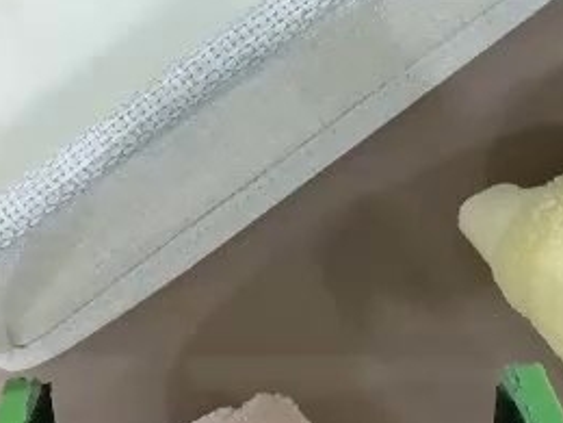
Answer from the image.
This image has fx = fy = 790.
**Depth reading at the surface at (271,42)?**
0.115 m.

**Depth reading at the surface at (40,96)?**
0.252 m.

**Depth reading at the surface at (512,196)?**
0.199 m.

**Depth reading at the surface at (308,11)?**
0.115 m.

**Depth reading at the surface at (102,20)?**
0.252 m.

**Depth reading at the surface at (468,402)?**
0.235 m.

